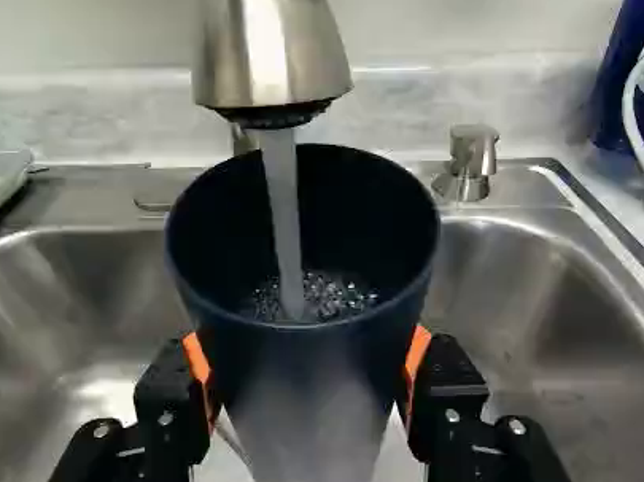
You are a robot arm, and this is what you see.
Let me know whether the spot at pixel (606,256) is farther from the camera than 0.7 m.
no

Roughly how far is the spot at pixel (186,401) from the spot at pixel (124,159) in the actual scene? [metres] Digits only.
0.395

Does the spot at pixel (345,226) lie beyond 0.09 m of the camera?
yes

Looking at this photo, is the spot at pixel (379,357) or the spot at pixel (124,159) farther from where the picture was taken?
spot at pixel (124,159)

